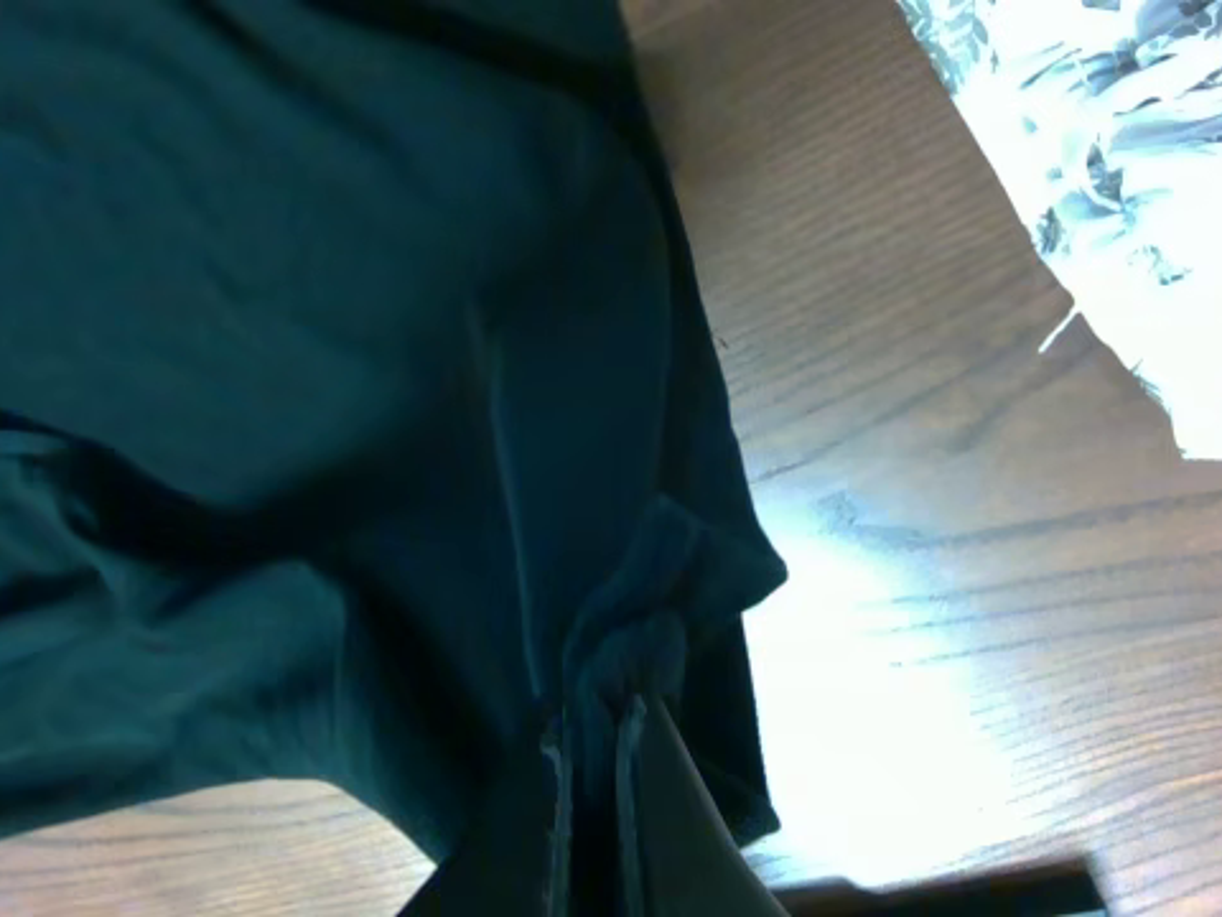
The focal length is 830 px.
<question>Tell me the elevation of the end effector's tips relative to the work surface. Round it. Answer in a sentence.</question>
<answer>The drop is 9 inches.</answer>
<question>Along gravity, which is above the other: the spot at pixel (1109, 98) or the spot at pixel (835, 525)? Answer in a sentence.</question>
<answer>It's the spot at pixel (1109, 98).</answer>
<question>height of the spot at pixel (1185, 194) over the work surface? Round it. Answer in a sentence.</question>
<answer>It's 2 inches up.</answer>
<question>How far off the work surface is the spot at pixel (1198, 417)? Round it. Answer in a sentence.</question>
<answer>It's 1 inch up.</answer>
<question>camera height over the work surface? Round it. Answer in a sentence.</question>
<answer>It's 12 inches up.</answer>
